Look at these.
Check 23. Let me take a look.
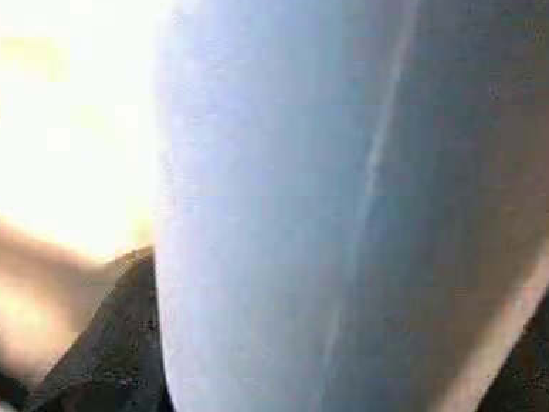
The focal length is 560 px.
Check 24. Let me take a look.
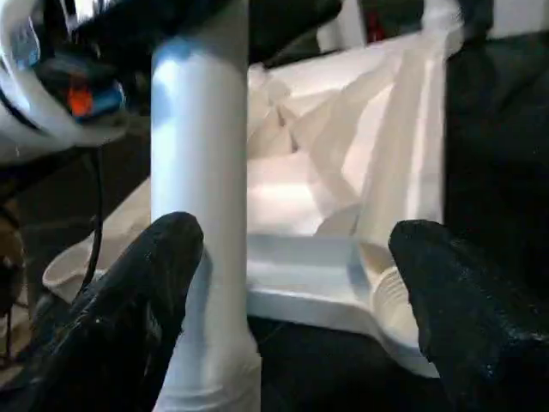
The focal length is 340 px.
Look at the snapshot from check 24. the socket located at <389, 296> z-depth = 208 millimeters
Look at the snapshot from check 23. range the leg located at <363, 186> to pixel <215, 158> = 13 millimeters
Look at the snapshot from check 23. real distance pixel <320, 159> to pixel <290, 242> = 8 millimeters
